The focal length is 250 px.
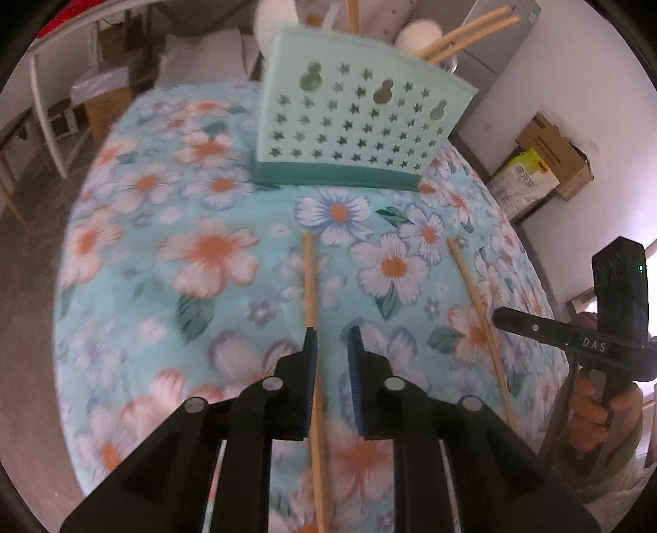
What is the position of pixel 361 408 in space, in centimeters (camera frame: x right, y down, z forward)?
(1.1, 4.2, 7.2)

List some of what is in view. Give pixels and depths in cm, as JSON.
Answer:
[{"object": "mint-green holder", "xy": [352, 119], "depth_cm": 17.3}]

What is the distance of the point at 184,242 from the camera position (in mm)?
149

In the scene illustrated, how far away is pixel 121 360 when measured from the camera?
0.102m

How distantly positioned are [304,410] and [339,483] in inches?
3.18

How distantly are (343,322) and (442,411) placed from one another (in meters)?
0.099

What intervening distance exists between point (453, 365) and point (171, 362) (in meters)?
0.190

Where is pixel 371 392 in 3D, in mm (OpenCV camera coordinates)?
(14, 39, 78)

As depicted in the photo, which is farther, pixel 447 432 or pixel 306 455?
pixel 306 455

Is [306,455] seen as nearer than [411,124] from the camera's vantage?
Yes

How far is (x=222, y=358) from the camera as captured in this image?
0.125 m

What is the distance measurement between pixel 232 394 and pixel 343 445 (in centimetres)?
6.7

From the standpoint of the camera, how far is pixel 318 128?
0.574ft

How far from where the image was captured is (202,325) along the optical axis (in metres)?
0.130

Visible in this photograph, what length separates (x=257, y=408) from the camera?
2.59 inches

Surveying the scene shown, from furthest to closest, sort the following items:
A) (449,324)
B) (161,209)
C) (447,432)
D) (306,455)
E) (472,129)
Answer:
(472,129) → (449,324) → (161,209) → (306,455) → (447,432)

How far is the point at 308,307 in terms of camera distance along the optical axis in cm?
15.9

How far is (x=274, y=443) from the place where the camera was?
0.355 feet
